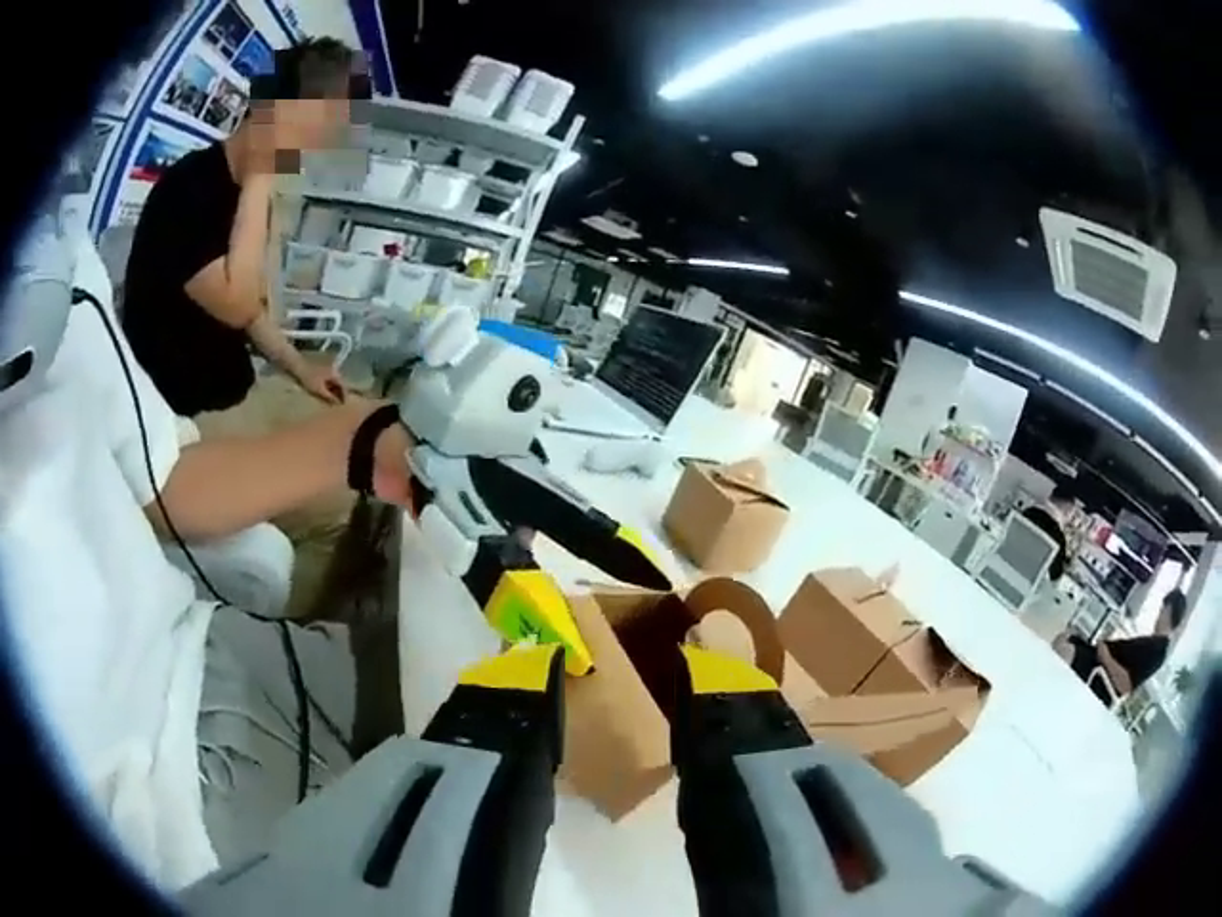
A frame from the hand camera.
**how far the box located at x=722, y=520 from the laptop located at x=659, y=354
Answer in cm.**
approximately 54.3 cm

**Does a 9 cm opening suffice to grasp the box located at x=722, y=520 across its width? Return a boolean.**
false

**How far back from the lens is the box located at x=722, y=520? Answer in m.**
approximately 0.386 m

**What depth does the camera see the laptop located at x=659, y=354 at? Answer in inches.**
approximately 33.3 in

